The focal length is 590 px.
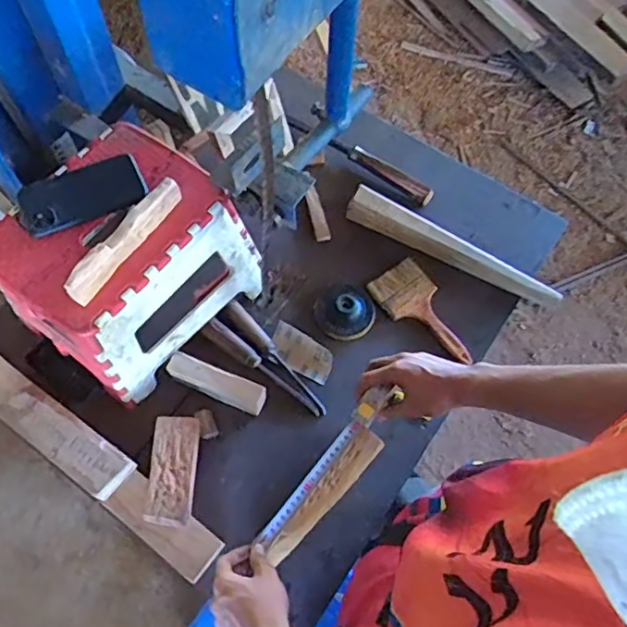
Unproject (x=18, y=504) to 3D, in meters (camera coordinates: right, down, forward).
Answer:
(-0.728, 0.470, 1.449)

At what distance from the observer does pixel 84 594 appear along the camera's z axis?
137.9 cm

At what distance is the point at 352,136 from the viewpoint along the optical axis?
3.317 ft

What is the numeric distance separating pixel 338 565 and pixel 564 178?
153.0 centimetres

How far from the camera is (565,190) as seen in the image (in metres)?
1.837

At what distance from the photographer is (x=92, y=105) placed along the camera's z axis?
110.2cm

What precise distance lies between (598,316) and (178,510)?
1354mm

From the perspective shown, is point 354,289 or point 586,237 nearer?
point 354,289

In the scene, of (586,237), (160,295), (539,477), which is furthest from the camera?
(586,237)

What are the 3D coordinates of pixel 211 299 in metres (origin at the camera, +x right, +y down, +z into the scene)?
(-0.146, -0.021, 0.843)

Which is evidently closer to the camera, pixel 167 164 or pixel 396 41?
pixel 167 164

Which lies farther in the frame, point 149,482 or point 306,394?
point 306,394

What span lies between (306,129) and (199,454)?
59.8 centimetres

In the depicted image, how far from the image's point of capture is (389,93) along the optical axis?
200.7 centimetres

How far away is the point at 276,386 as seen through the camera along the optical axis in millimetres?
842

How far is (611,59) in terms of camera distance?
190.3 cm

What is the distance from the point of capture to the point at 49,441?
0.753 metres

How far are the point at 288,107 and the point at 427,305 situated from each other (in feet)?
1.454

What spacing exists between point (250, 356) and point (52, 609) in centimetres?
94.6

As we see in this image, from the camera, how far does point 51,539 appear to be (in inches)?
55.70

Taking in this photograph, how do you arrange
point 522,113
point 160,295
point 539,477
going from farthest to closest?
point 522,113
point 160,295
point 539,477

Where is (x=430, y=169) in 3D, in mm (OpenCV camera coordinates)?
(197, -242, 990)

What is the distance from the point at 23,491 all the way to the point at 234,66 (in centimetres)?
138.4
